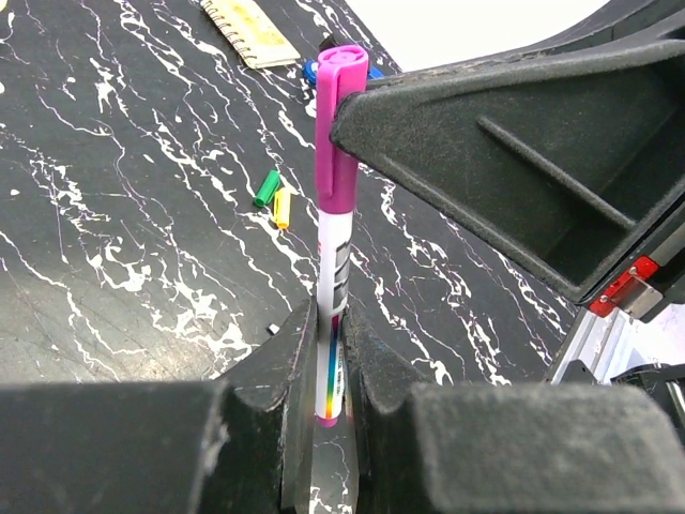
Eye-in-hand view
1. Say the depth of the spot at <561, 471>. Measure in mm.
30
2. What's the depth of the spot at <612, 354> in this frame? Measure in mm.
589
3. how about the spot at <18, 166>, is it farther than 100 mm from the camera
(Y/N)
Y
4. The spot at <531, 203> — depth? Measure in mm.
115
